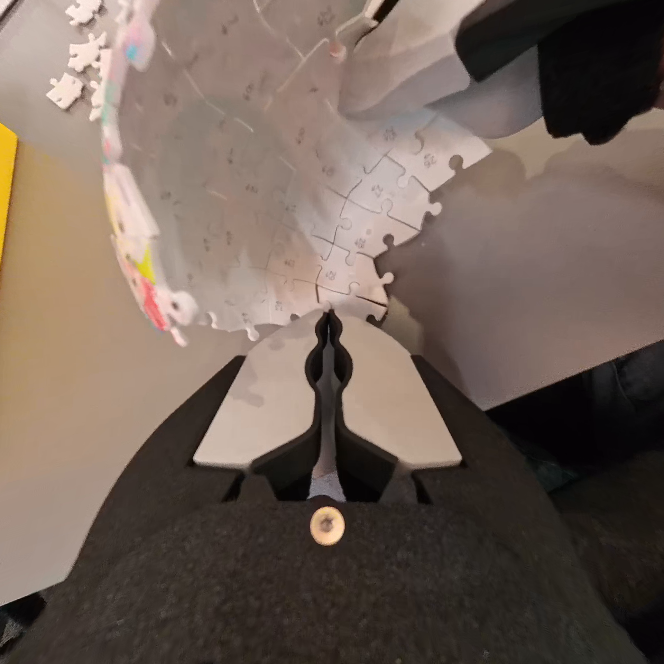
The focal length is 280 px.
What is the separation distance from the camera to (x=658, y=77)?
6.4cm

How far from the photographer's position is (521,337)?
132 millimetres

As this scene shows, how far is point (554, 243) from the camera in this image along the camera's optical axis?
135mm

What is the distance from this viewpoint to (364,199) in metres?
0.136

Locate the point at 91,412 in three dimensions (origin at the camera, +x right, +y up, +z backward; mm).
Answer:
(-153, -51, -178)

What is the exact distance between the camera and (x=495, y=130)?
0.331ft

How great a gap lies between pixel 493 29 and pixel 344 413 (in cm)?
9.5

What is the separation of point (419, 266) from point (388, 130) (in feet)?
0.206

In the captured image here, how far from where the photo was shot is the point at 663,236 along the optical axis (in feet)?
0.412

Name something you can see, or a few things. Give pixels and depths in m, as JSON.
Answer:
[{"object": "half-built ball", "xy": [273, 180], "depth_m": 0.115}, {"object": "table", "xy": [64, 359], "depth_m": 0.190}]

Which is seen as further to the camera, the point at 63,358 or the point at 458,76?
the point at 63,358

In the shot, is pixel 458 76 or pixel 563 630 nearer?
pixel 563 630

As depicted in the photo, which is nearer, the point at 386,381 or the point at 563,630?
the point at 563,630

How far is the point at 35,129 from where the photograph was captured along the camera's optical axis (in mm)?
238

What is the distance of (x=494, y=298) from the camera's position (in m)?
0.137

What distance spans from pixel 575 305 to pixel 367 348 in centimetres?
10.6

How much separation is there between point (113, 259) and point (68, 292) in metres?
0.043

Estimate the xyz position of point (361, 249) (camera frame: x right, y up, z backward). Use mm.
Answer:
(16, 44, -148)
